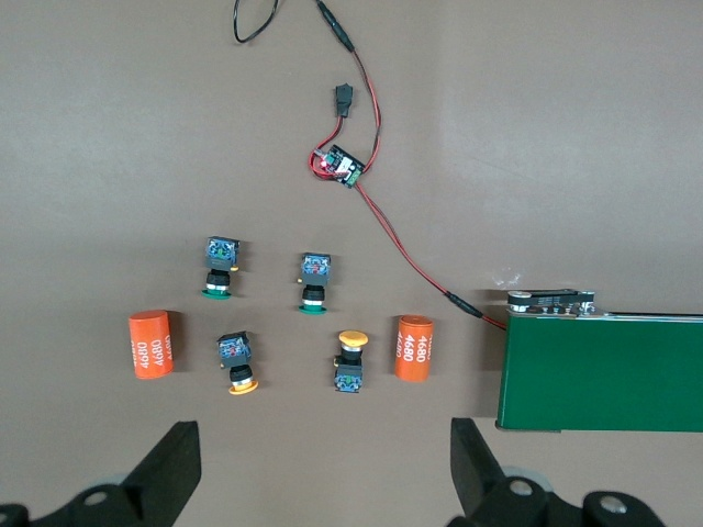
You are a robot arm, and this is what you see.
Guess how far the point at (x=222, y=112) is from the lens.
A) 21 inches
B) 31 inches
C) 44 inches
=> A) 21 inches
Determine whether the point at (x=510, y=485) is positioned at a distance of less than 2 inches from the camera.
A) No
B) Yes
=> A) No
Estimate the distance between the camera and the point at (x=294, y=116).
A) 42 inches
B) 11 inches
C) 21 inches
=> C) 21 inches
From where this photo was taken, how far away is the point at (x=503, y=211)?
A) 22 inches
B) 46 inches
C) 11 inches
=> A) 22 inches
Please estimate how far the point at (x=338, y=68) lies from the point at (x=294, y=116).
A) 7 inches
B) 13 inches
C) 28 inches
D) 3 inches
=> D) 3 inches
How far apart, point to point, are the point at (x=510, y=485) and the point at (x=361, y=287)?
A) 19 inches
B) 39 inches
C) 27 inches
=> A) 19 inches
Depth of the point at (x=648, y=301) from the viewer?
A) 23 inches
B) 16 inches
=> A) 23 inches
